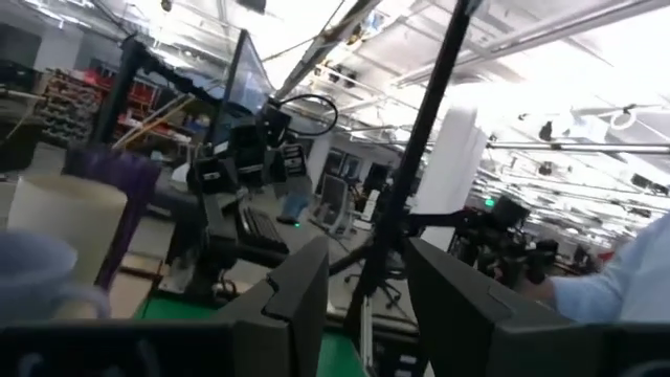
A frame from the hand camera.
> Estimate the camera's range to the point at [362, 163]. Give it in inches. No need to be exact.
193 inches
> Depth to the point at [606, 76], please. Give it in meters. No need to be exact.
3.70 meters
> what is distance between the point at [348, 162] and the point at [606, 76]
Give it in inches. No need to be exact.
125 inches
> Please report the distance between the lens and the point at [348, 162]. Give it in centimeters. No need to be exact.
490 centimeters
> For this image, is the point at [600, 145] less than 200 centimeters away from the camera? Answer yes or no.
no
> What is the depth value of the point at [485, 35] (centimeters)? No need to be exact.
365 centimeters
